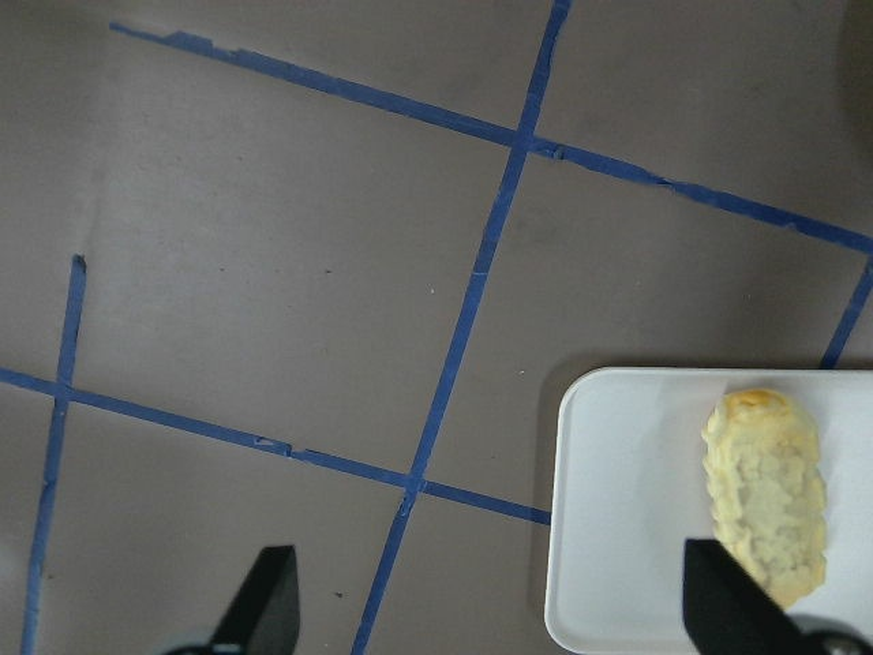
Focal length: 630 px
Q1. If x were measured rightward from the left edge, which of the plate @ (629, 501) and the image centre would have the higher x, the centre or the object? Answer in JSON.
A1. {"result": "the object"}

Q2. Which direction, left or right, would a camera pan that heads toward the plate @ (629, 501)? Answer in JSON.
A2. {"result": "right"}

